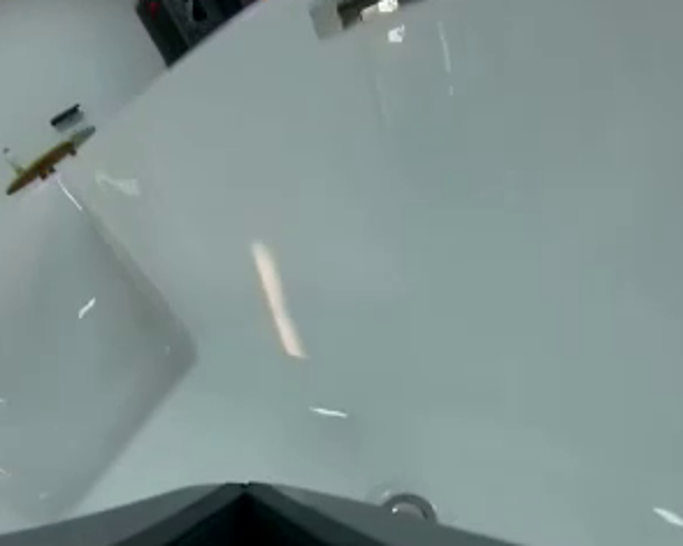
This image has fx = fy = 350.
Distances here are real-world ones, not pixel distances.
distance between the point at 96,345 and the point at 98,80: 9 ft
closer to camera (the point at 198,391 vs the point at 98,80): the point at 198,391
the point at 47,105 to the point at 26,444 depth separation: 5 ft
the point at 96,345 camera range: 2 ft
